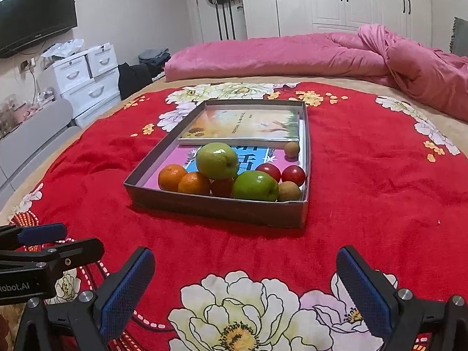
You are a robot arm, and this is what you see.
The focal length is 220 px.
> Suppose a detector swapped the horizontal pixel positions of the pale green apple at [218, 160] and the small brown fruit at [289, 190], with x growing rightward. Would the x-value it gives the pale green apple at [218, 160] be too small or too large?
too large
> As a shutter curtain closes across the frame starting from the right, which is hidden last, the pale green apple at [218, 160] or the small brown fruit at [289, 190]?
the pale green apple
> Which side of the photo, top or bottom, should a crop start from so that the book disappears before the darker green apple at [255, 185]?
top
